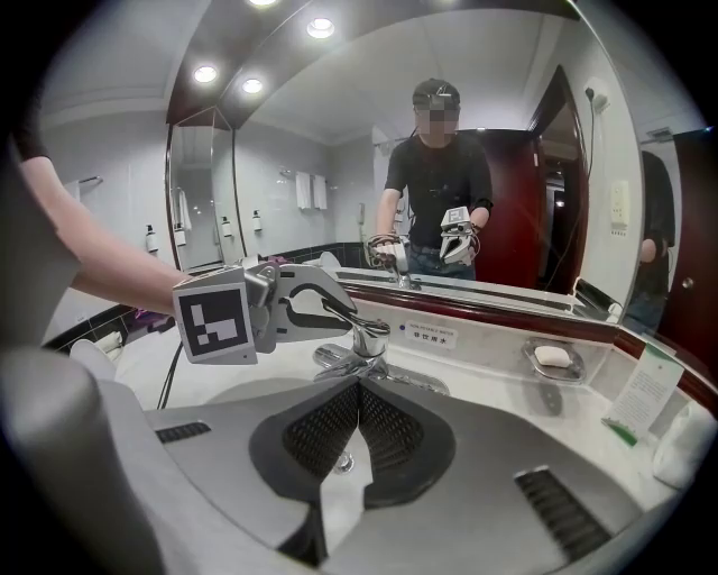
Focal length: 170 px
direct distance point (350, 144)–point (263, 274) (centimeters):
210.1
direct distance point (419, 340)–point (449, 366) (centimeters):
7.8
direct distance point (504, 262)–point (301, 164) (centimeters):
205.7
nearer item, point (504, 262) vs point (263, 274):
point (263, 274)
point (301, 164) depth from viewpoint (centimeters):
140.3
